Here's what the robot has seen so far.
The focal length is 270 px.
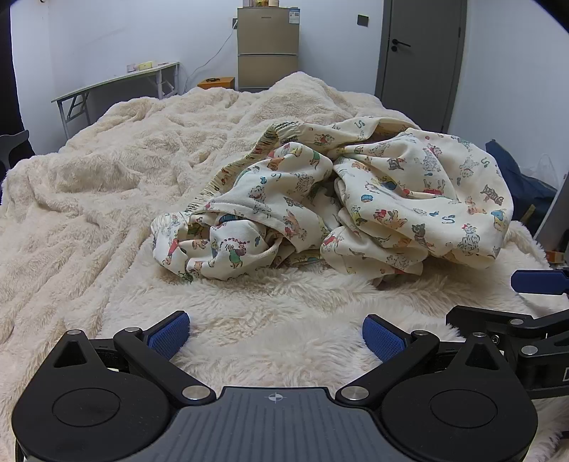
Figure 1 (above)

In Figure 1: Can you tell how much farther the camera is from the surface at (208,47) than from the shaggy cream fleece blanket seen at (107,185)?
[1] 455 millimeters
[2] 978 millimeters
2
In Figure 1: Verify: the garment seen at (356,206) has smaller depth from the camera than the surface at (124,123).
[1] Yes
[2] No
1
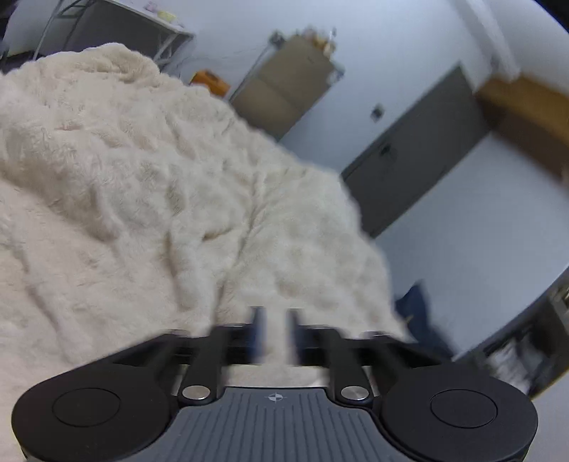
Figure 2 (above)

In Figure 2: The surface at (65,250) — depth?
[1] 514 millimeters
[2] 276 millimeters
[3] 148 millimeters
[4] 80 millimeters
2
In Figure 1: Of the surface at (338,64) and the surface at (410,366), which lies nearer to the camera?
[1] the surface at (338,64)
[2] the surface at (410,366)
2
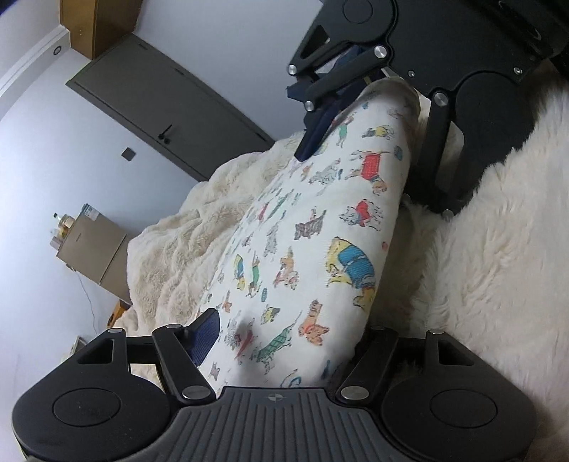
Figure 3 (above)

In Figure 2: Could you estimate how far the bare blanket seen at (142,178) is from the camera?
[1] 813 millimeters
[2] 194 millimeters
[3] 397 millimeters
3
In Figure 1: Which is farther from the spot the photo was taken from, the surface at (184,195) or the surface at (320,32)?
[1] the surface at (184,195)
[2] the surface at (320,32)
2
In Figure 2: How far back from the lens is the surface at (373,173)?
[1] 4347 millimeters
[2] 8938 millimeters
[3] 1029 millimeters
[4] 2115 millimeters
4
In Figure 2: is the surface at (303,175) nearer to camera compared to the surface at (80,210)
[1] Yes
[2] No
2
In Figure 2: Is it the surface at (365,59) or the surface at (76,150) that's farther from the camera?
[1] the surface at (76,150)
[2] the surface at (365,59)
2
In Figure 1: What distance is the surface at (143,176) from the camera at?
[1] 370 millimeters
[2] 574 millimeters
2
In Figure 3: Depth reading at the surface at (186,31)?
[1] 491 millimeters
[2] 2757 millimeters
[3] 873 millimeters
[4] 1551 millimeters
4
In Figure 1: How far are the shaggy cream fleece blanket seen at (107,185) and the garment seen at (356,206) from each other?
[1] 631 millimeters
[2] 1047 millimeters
1
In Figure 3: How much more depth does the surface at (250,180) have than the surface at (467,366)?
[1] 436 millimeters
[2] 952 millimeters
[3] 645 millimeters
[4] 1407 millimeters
1
